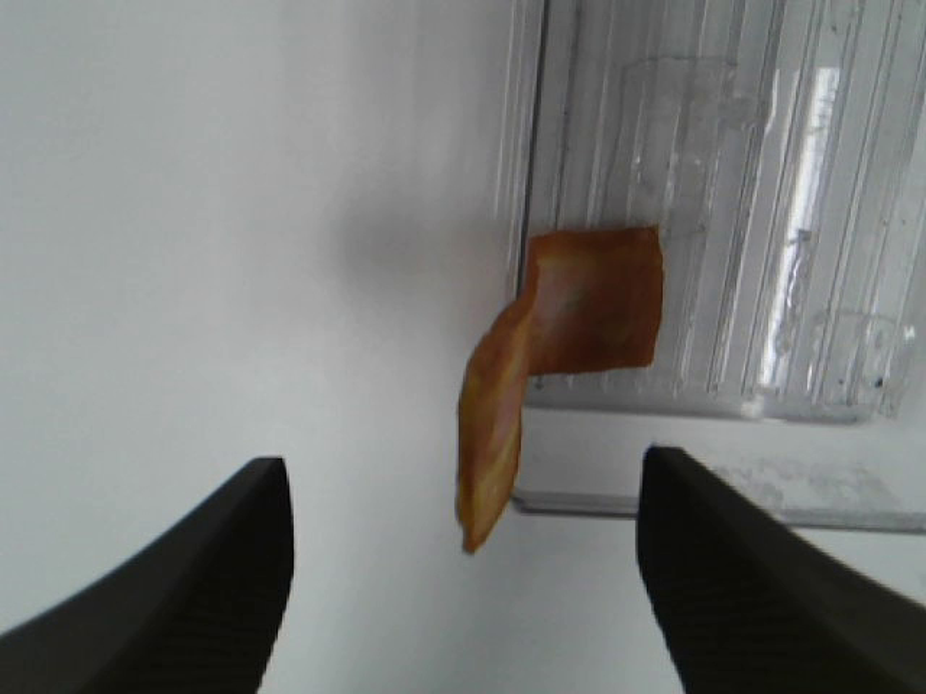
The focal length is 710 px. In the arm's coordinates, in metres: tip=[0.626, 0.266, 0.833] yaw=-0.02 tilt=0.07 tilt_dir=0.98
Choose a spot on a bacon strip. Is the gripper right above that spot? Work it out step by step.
Bacon strip: pixel (586, 311)
Spot straight below the gripper: (455, 463)
Gap right in the picture ≈ 0.044 m
Gap up in the picture ≈ 0.005 m
Picture right, in the arm's axes = (cos(yaw), sin(yaw)) = (cos(-0.02), sin(-0.02)) = (1.000, -0.020)
Picture up, in the arm's axes = (-sin(yaw), cos(yaw)) = (0.020, 1.000)
Move = gap right × picture right + gap up × picture up = 0.044 × (1.000, -0.020) + 0.005 × (0.020, 1.000) = (0.044, 0.004) m
Goal = tip + move = (0.626, 0.266) + (0.044, 0.004) = (0.670, 0.270) m
Length of the move = √(0.044² + 0.004²) = 0.044 m
Lined up (within 0.02 m)? 0.044 ≥ 0.02, so no
